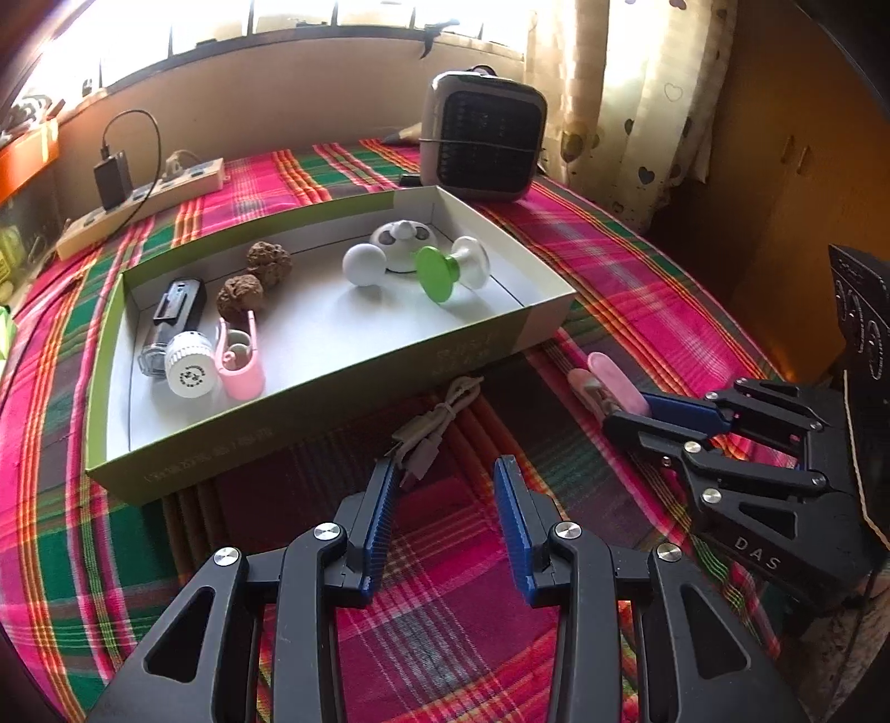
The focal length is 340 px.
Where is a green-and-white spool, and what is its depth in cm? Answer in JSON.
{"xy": [445, 272], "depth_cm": 17.8}
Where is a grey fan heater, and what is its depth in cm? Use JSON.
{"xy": [481, 139], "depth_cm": 25.5}
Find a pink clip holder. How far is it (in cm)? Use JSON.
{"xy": [238, 356], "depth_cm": 14.0}
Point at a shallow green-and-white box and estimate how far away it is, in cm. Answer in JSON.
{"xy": [545, 320], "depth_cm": 17.2}
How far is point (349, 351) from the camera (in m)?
0.167
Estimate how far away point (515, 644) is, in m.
0.095
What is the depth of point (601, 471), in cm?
14.6
